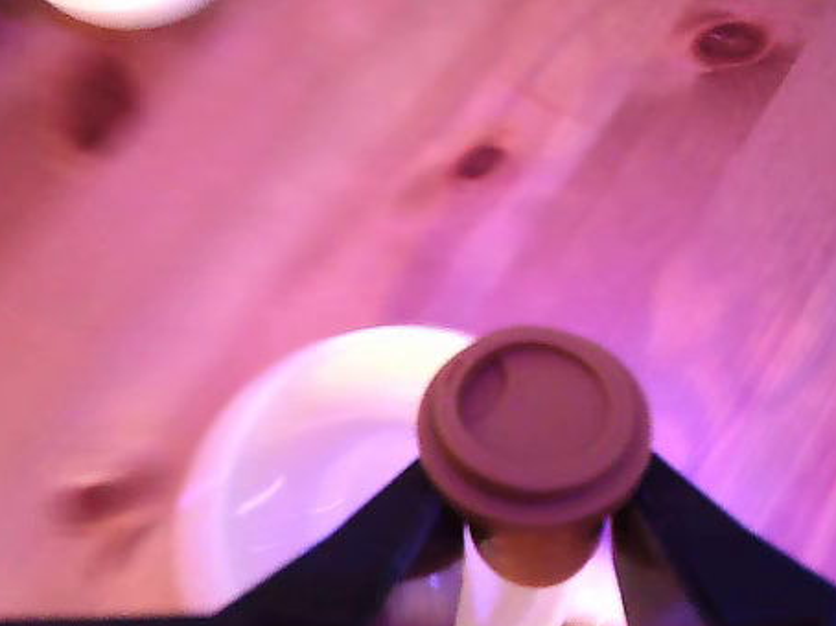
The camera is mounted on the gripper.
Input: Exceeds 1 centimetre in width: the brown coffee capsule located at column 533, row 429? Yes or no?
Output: Yes.
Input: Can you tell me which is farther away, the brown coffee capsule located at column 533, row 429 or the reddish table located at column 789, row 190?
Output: The reddish table.
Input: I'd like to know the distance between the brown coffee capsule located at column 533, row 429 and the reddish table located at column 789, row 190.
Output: 224 millimetres.
